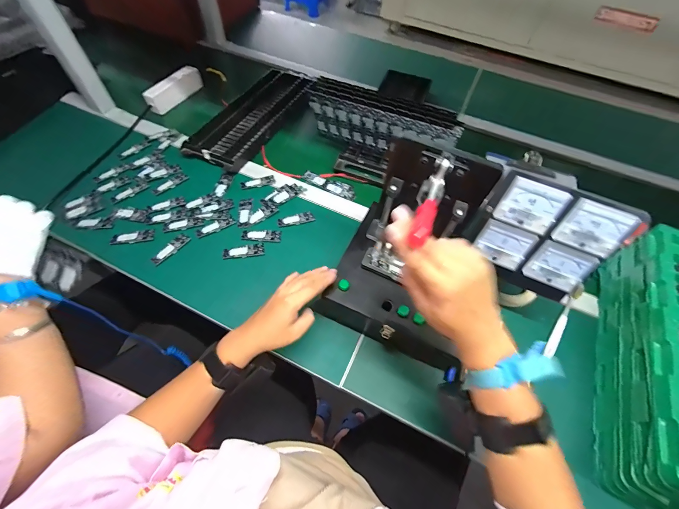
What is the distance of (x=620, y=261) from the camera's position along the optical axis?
54.5 centimetres

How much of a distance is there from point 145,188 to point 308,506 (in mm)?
649

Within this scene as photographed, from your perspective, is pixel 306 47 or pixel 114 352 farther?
pixel 306 47

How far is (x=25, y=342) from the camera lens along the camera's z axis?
1.157 feet

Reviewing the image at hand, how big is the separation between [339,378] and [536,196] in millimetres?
364

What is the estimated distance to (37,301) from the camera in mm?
382

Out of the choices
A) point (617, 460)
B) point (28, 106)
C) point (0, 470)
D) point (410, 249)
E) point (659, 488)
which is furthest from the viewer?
point (28, 106)

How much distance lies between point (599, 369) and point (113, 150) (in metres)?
1.05

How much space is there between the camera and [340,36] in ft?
4.51

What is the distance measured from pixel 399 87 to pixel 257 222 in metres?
0.61

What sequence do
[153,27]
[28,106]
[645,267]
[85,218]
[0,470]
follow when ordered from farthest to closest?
1. [153,27]
2. [28,106]
3. [85,218]
4. [645,267]
5. [0,470]

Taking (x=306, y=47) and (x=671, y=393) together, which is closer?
(x=671, y=393)

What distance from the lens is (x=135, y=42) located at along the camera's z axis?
1212 millimetres

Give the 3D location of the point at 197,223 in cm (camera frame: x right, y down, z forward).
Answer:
(-28.0, -6.1, 57.9)

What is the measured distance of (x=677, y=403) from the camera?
0.35 m

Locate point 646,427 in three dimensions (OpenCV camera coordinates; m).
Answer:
(0.375, 0.212, 0.361)

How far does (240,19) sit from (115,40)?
50.2cm

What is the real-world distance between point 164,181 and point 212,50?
28.94 inches

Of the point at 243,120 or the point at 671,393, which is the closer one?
the point at 671,393

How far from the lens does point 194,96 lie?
835 millimetres

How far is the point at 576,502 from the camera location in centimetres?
27.0

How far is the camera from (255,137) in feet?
2.35

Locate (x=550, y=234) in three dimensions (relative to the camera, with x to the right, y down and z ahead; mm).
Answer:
(271, -26, 380)
